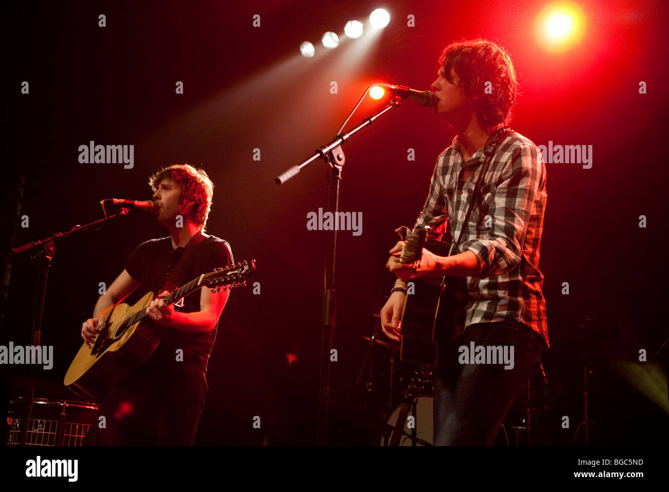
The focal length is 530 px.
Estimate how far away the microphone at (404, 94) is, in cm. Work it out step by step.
Edge pixels: (371, 88), (438, 99)
Actual span across the view ≈ 33.6 cm
Span in the image = √((438 − 371)² + (99 − 88)²) = 68 px
Depth = focal length × actual span / span in the image = 530 × 33.6 / 68 = 261.9 cm
